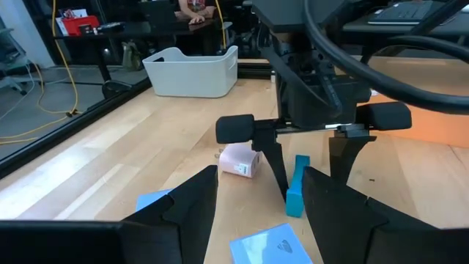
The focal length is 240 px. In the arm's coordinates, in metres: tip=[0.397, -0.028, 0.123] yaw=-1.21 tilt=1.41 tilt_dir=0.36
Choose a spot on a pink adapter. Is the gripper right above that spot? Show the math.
Pink adapter: pixel (239, 160)
Spot straight below the gripper: below the image
Gap right in the image: about -0.011 m
Gap up in the image: about 0.153 m
Image right, in the arm's axes = (cos(yaw), sin(yaw)) = (cos(-1.21), sin(-1.21)) = (0.353, -0.936)
Image up, in the arm's axes = (-sin(yaw), cos(yaw)) = (0.936, 0.353)
Move = gap right * image right + gap up * image up = -0.011 * (0.353, -0.936) + 0.153 * (0.936, 0.353) = (0.139, 0.064) m
Goal = tip + move = (0.397, -0.028) + (0.139, 0.064) = (0.536, 0.036) m
Distance to move = sqrt(0.139^2 + 0.064^2) = 0.153 m
Lined up (within 0.02 m)? 0.153 >= 0.02, so no
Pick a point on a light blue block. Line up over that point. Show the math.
Light blue block: pixel (271, 246)
Spot straight below the gripper: below the image
Gap right in the image: about 0.013 m
Gap up in the image: about 0.035 m
Image right, in the arm's axes = (cos(yaw), sin(yaw)) = (cos(-1.21), sin(-1.21)) = (0.353, -0.936)
Image up, in the arm's axes = (-sin(yaw), cos(yaw)) = (0.936, 0.353)
Move = gap right * image right + gap up * image up = 0.013 * (0.353, -0.936) + 0.035 * (0.936, 0.353) = (0.037, 0.000) m
Goal = tip + move = (0.397, -0.028) + (0.037, 0.000) = (0.434, -0.028) m
Distance to move = sqrt(0.037^2 + 0.000^2) = 0.037 m
Lined up before the move (within 0.02 m)? 0.037 >= 0.02, so no
